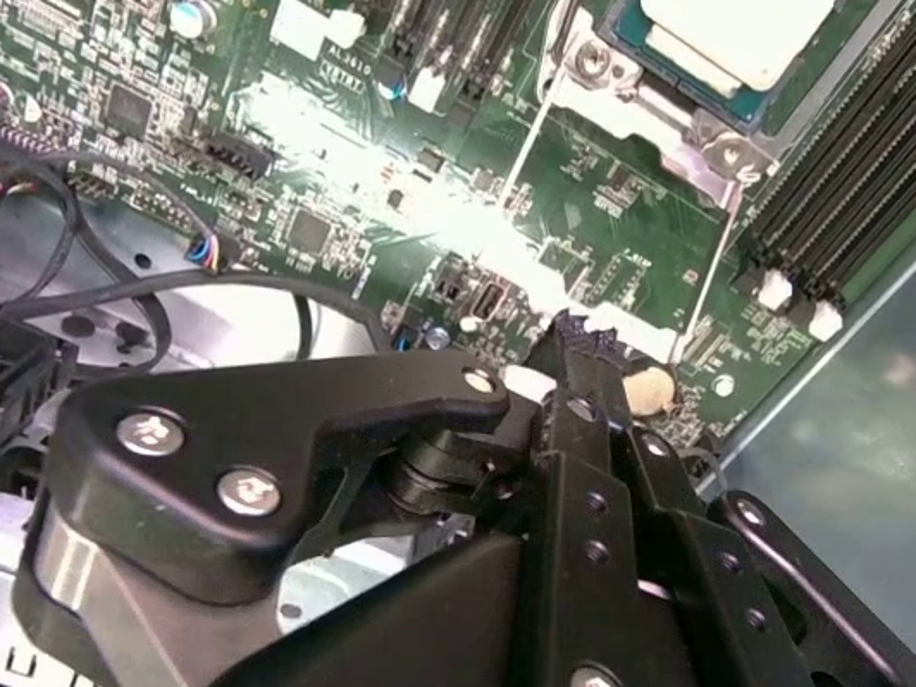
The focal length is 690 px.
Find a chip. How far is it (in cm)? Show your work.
Position in the image: (126, 109)
Opposite edges: (108, 106), (151, 118)
Span in the image = sqrt((151 - 108)^2 + (118 - 106)^2) = 45 px
Real span ≈ 1.2 cm
Depth = focal length * real span / span in the image = 690 * 1.2 / 45 = 18.4 cm
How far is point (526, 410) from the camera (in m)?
0.131
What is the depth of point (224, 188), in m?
0.207
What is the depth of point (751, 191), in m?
0.203
